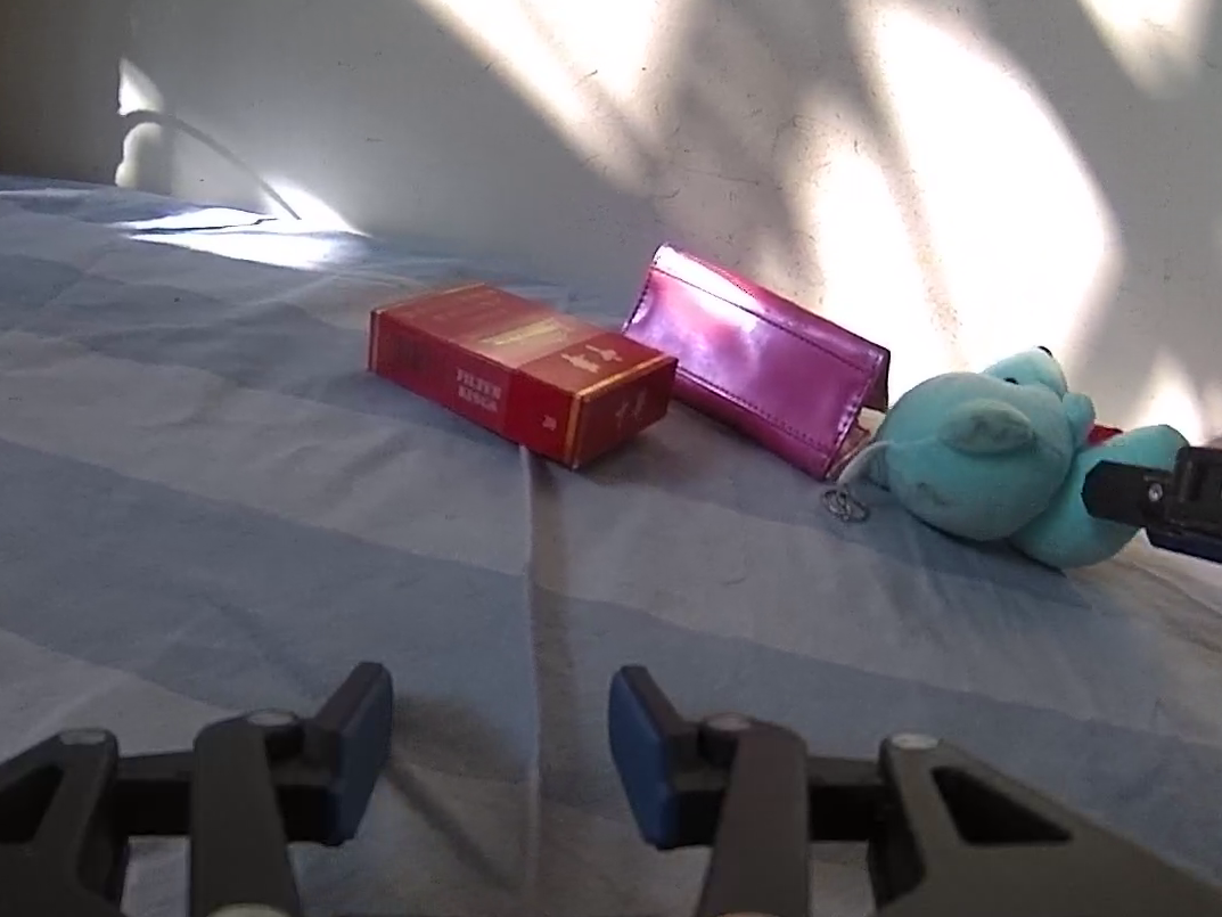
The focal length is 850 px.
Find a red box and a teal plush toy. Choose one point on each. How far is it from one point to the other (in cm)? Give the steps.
Red box: at (567, 389), depth: about 23.9 cm
Teal plush toy: at (991, 456), depth: about 23.2 cm
Offset in the image plane: about 13.5 cm
Depth offset = 23.9 - 23.2 = 0.7 cm
Straight-line distance = sqrt(offset in the image plane^2 + depth offset^2) = sqrt(13.5^2 + 0.7^2) = 13.5 cm
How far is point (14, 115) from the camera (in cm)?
39.9
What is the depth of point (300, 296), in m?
0.324
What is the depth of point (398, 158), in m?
0.392
